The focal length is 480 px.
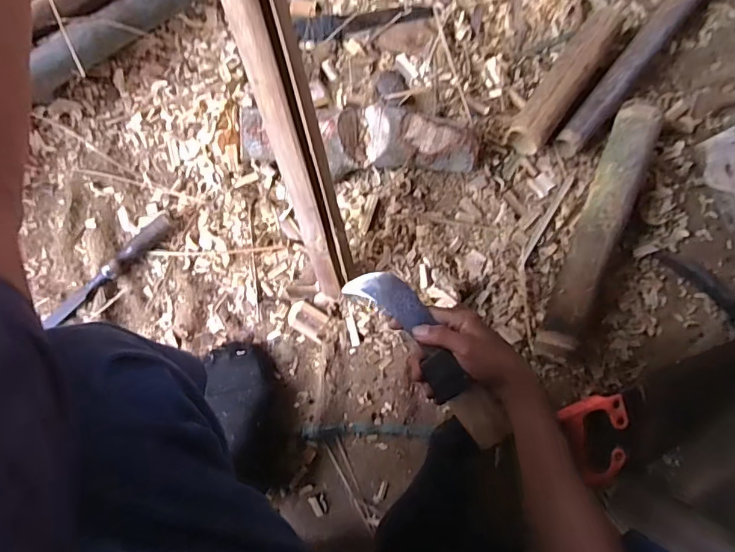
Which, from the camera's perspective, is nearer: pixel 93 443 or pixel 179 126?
pixel 93 443

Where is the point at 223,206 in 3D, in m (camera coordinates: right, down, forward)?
(-0.201, -0.097, 0.666)

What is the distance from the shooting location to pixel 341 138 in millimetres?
644

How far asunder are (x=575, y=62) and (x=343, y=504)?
0.719m

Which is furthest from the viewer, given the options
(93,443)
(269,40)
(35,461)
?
(269,40)

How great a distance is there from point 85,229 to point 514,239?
60.9 centimetres

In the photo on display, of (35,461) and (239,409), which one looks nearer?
(35,461)

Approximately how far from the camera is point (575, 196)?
74.3 centimetres

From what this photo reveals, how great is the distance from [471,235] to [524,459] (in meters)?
0.341

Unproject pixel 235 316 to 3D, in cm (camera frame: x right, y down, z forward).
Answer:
(-18.2, 5.6, 65.5)

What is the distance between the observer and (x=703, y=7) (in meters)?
0.814

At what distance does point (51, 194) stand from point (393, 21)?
54.2 cm

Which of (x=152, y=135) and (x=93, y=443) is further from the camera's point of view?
(x=152, y=135)

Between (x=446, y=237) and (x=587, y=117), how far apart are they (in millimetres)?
277

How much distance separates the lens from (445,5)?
73.1 centimetres

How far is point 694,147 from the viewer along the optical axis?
30.12 inches

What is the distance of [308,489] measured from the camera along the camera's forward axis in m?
0.646

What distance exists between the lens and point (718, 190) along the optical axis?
2.500ft

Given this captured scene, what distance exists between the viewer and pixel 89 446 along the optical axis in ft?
0.667

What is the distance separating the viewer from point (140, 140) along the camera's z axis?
0.659m

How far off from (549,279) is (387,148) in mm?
318

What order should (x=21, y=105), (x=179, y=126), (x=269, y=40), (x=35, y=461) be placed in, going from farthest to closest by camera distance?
(x=179, y=126)
(x=269, y=40)
(x=21, y=105)
(x=35, y=461)

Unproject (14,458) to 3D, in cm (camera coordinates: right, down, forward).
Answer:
(-12.4, 6.4, 16.8)
